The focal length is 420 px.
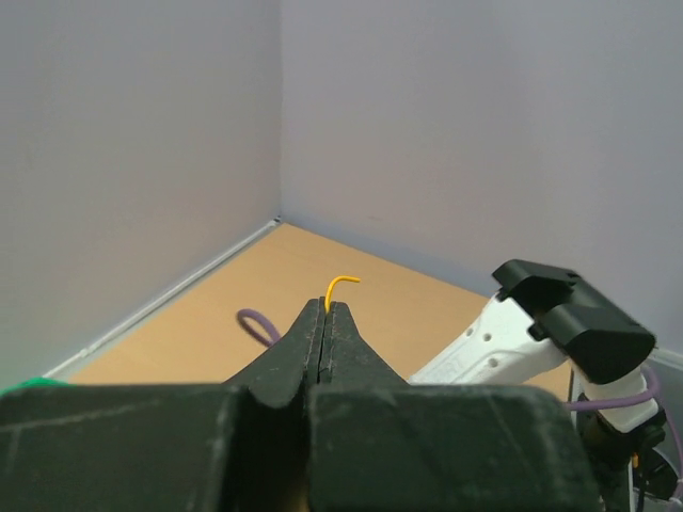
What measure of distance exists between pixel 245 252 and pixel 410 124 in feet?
1.483

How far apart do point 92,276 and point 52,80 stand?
292mm

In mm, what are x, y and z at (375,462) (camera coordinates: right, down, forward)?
(2, 15, 31)

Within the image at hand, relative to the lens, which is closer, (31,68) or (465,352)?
(465,352)

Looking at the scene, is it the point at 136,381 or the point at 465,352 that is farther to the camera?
the point at 136,381

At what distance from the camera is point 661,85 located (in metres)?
0.619

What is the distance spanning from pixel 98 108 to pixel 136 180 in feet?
0.417

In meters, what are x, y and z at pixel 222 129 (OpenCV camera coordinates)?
(-0.236, -0.255, 0.803)

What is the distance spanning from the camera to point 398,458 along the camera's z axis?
0.102 ft

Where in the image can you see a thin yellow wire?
(330, 291)

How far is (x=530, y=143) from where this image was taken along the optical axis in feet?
2.428

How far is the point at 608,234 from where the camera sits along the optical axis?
0.751m

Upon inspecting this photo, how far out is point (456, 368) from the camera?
1.148 feet

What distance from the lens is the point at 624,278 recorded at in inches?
30.48

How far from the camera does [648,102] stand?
636mm

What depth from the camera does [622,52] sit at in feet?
2.039

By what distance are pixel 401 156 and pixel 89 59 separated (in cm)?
56.0
